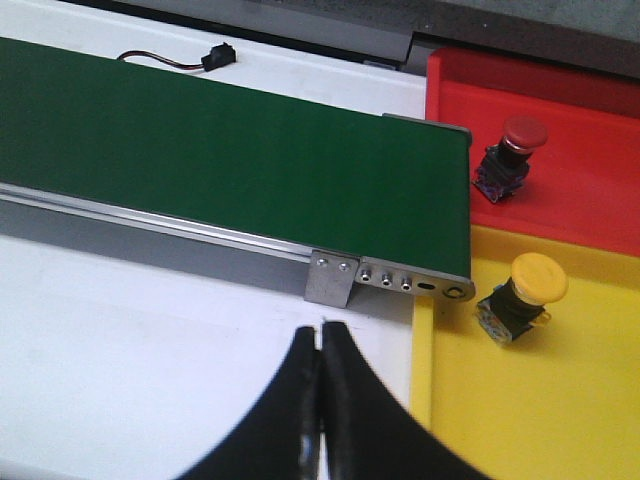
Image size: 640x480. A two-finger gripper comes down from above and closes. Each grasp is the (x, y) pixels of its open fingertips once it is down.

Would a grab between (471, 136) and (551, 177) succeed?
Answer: Yes

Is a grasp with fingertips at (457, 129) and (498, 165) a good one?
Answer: No

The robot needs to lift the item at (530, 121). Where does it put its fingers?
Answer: [[481, 139], [543, 168]]

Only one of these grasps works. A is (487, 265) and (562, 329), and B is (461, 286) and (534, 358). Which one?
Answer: A

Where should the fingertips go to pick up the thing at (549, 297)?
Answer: [[487, 270], [558, 327]]

